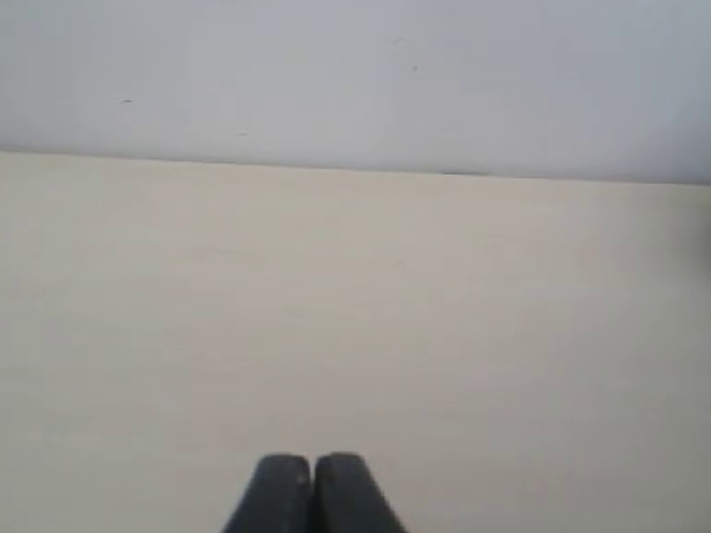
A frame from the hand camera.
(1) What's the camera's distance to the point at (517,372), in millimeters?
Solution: About 492 mm.
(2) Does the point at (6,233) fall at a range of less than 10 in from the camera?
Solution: Nope.
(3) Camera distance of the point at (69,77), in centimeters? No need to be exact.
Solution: About 67 cm.
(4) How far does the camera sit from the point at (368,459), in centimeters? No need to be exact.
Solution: About 42 cm.
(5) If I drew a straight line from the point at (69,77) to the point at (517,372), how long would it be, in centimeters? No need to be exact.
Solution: About 40 cm.
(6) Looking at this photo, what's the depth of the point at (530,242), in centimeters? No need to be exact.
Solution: About 62 cm.
